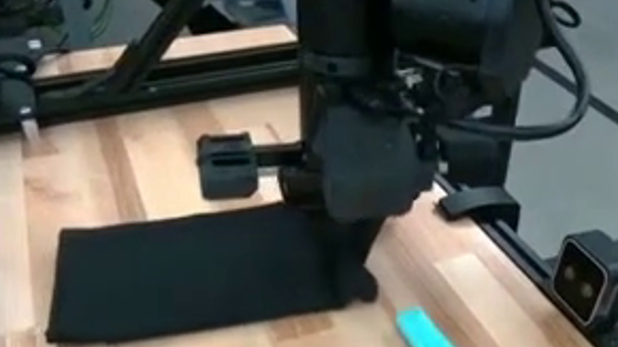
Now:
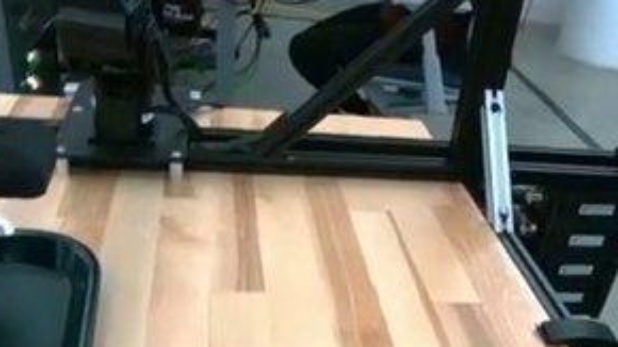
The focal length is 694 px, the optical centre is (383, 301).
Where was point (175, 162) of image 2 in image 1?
[27, 120]
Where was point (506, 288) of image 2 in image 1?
hidden
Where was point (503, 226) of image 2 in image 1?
hidden
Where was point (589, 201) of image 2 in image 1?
hidden
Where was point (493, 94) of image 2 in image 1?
out of view
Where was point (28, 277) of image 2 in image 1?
out of view
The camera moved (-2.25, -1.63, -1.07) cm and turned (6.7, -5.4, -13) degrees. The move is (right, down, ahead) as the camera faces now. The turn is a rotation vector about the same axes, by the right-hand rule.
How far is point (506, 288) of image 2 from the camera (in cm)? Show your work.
In image 1: hidden, so can't triangulate
Depth by eye: about 61.3 cm
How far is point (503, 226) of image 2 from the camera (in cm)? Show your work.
In image 1: hidden, so can't triangulate
Depth by eye: about 70.3 cm
